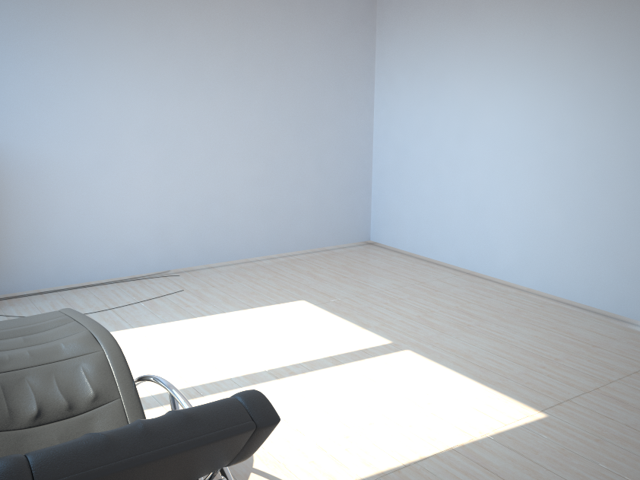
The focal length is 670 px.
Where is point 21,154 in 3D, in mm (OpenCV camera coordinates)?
(-2528, -728, 5789)

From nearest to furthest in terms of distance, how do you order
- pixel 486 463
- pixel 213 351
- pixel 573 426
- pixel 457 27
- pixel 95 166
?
pixel 486 463 → pixel 573 426 → pixel 213 351 → pixel 95 166 → pixel 457 27

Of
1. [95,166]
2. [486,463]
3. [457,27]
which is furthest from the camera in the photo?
[457,27]

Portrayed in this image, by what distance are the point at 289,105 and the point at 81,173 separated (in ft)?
7.41

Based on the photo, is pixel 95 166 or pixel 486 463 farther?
pixel 95 166

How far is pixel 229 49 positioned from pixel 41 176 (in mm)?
2153

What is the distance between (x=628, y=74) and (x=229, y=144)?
3.73 meters

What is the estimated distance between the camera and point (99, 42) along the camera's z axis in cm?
597

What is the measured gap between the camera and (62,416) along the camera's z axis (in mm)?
2786

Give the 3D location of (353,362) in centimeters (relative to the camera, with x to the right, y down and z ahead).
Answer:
(23, 84, 462)

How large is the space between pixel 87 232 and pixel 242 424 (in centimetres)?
478

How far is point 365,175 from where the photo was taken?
7.93 metres

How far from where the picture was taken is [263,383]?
168 inches

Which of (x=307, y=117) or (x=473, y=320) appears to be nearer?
(x=473, y=320)

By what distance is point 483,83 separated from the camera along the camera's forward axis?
6.43m

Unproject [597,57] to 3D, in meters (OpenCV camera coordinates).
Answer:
(2.25, -1.48, 5.41)

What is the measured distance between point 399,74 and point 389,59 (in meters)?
0.24

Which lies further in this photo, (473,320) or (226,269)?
(226,269)

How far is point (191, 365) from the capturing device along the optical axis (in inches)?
179

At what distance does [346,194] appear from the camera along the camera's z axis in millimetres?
7824

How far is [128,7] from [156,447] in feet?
17.0

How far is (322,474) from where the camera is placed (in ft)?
10.7

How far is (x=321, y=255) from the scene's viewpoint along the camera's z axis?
758 centimetres
